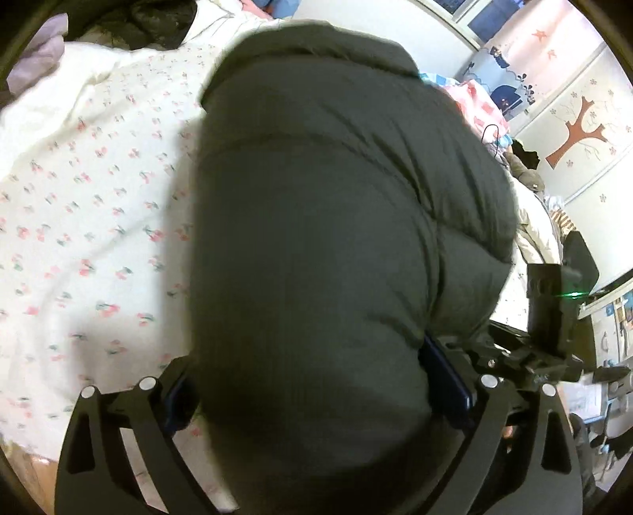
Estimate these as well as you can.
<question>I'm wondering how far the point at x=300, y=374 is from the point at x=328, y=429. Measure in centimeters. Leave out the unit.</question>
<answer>1.9</answer>
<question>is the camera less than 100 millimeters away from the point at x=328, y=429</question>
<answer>yes</answer>
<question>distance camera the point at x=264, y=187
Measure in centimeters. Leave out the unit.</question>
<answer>7.5</answer>
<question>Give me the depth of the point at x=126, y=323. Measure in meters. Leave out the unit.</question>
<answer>0.126</answer>
